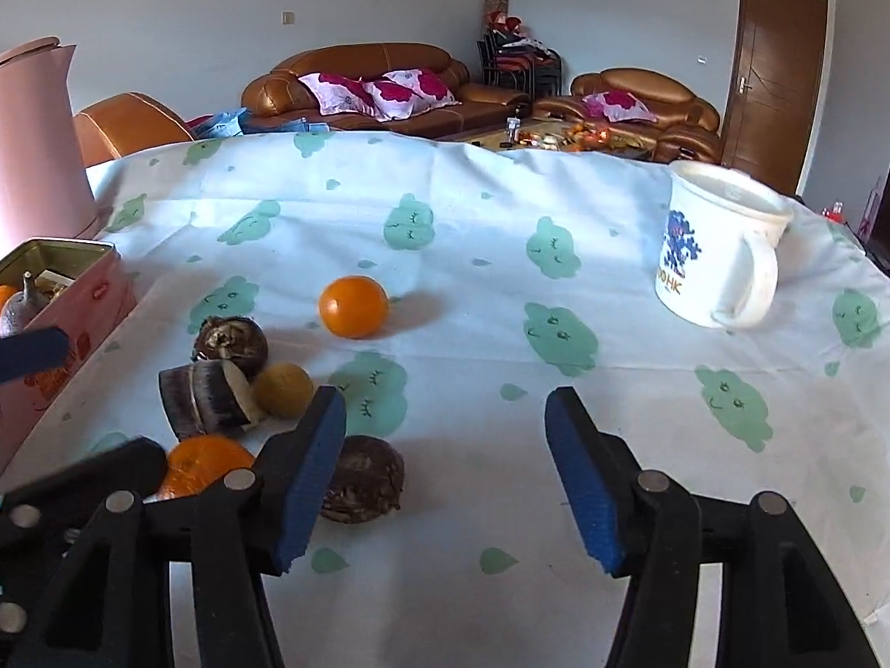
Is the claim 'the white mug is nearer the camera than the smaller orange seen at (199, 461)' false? yes
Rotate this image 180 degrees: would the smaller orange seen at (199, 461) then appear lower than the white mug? no
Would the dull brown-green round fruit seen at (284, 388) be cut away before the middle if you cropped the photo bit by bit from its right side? no
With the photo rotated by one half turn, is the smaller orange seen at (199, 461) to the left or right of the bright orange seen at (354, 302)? right
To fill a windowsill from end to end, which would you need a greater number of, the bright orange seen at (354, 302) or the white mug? the bright orange
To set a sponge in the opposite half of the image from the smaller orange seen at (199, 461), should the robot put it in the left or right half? right
